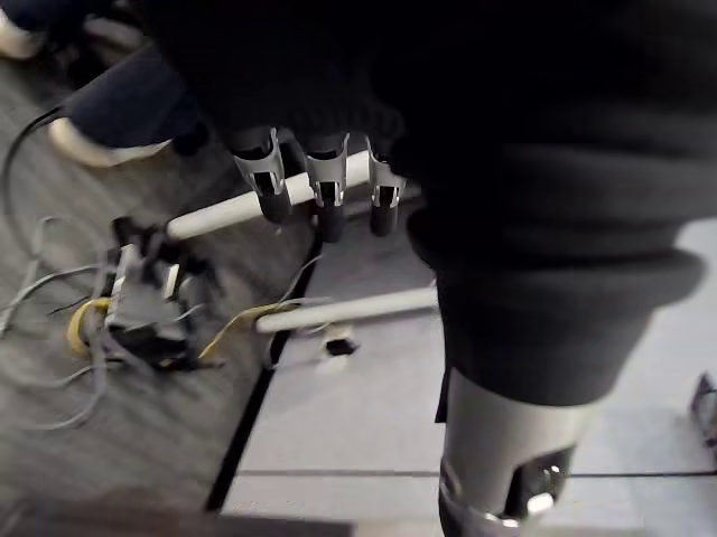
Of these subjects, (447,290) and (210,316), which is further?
(210,316)

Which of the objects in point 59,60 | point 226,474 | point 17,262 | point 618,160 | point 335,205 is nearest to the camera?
point 618,160

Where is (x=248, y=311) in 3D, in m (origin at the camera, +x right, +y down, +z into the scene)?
(-0.351, 0.091, 0.987)

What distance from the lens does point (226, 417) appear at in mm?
840

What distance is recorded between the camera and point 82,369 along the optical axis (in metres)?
0.578

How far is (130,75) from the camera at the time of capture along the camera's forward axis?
547 millimetres

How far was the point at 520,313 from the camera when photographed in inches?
2.39

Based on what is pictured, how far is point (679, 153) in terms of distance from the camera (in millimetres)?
42

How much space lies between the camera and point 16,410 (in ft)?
1.606

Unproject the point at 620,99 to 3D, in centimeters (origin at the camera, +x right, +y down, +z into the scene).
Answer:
(2.9, -2.1, 3.9)

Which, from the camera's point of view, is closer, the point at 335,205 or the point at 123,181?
the point at 335,205

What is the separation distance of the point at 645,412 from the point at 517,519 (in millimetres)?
659

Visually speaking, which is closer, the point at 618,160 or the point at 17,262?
the point at 618,160

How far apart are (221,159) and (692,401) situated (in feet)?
3.969

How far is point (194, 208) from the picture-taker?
876 millimetres

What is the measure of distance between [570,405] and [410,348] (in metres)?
0.802

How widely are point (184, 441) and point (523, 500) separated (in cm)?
81.9

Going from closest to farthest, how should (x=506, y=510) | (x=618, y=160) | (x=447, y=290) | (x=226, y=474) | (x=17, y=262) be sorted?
(x=618, y=160) → (x=447, y=290) → (x=506, y=510) → (x=17, y=262) → (x=226, y=474)

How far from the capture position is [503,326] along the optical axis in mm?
64

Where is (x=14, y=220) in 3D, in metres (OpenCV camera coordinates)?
(-0.561, -0.094, 0.531)

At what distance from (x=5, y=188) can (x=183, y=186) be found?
360mm

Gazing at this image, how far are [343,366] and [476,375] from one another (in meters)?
0.853

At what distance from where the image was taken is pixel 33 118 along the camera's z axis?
579 millimetres
